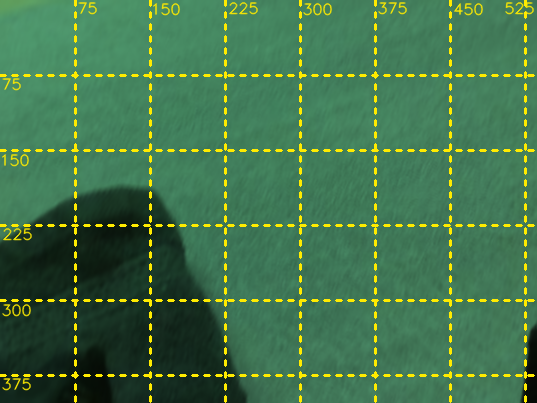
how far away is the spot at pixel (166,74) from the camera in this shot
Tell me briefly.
Looks like 0.541 metres.
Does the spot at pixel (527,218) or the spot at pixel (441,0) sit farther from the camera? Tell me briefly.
The spot at pixel (441,0), it's more distant.
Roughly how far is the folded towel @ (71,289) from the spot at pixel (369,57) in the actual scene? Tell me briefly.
Estimated: 0.279 metres.
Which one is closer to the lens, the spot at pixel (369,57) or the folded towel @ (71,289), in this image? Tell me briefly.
The folded towel @ (71,289) is nearer.
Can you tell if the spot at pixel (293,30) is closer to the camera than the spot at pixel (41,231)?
Nope
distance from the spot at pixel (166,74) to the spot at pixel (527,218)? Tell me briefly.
Around 0.286 metres.
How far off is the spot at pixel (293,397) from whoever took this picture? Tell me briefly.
The depth is 0.346 metres.
